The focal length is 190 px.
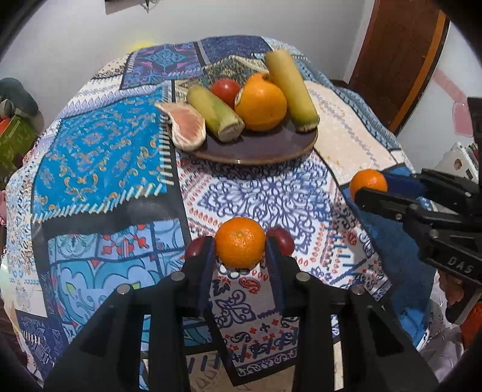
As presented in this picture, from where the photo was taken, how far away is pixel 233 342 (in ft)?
0.339

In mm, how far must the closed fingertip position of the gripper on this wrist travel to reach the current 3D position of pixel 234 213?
40

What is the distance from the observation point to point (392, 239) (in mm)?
155

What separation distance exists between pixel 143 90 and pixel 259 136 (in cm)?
27.5

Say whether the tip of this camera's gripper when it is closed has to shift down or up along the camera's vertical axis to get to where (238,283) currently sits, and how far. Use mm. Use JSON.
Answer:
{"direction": "down", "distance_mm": 34}

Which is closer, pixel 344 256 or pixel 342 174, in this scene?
pixel 344 256

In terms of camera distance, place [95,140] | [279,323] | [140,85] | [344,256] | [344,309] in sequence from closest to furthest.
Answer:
[344,309], [279,323], [344,256], [95,140], [140,85]

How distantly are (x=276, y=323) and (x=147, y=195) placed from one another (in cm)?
16.1

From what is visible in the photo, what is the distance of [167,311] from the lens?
0.181ft

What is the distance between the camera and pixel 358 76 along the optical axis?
56.61 inches

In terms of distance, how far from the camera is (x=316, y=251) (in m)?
0.148

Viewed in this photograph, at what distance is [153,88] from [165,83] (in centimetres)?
2.9

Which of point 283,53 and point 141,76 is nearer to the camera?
point 283,53

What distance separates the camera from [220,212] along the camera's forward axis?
0.165 m

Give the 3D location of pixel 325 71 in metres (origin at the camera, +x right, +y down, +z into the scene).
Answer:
(0.895, -1.322, 1.509)

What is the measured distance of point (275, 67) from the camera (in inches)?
7.35

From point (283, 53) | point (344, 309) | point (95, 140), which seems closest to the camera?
point (344, 309)

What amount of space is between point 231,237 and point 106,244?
0.126 meters

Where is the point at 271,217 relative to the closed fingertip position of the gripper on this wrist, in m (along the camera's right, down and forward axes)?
(0.028, -0.014, 0.036)

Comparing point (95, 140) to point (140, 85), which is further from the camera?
point (140, 85)

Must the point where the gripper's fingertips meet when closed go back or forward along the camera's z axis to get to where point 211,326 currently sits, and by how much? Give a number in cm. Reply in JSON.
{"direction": "back", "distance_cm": 2.1}

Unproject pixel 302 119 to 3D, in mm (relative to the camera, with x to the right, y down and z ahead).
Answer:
(74, -91, 202)

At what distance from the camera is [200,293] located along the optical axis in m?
0.071

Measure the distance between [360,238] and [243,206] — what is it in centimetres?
12.2

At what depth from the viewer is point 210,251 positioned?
10.4 centimetres

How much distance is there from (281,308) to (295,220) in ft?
0.348

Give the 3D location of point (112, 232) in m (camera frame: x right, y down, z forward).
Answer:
(-0.125, 0.037, 0.145)
